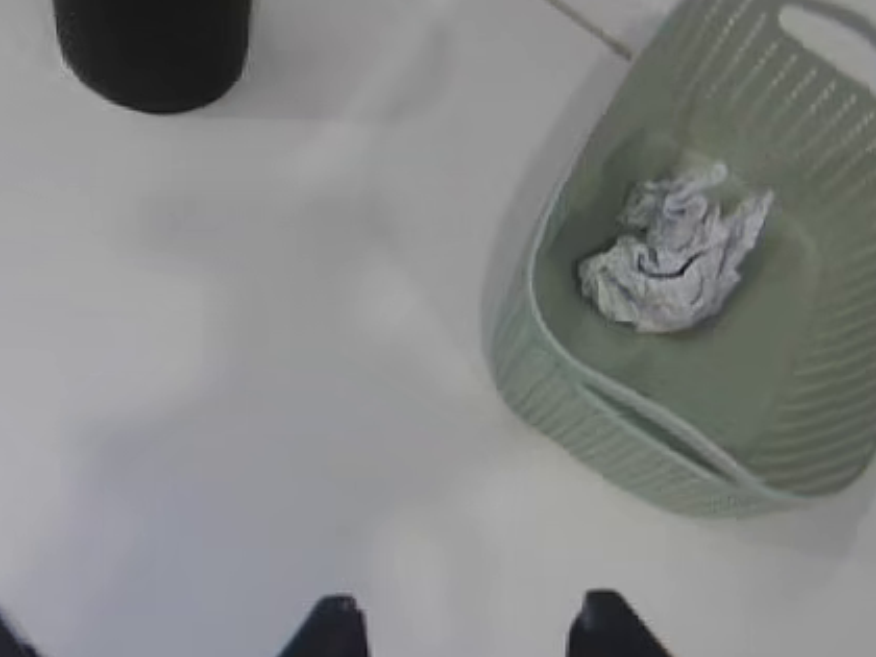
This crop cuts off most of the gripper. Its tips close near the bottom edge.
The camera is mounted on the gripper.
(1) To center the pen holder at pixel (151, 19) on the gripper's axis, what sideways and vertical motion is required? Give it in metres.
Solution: Left 0.111 metres and up 0.046 metres
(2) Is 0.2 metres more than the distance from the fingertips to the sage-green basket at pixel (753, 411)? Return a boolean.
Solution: False
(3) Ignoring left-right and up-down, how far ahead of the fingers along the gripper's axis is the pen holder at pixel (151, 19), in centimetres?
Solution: 31.6 centimetres
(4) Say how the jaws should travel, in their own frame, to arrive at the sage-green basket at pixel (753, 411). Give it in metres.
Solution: Right 0.139 metres, down 0.123 metres and forward 0.325 metres
